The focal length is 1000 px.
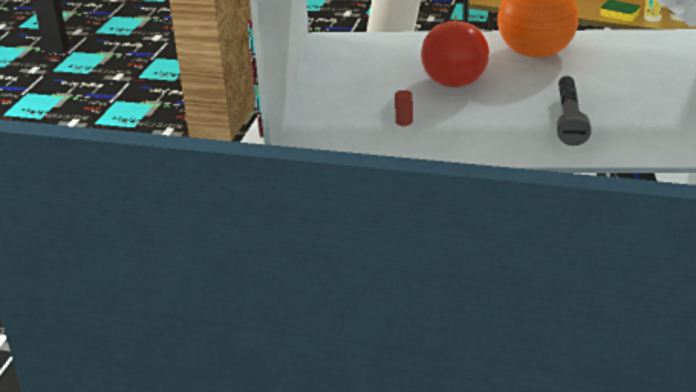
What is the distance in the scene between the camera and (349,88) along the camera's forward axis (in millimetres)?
1024

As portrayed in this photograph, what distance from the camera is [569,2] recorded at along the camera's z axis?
3.360 feet

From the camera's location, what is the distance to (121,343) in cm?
99.6

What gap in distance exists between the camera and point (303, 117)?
38.49 inches

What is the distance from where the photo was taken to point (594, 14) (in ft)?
9.202

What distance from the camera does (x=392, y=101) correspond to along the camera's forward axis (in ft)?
3.266

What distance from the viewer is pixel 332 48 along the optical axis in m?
1.106
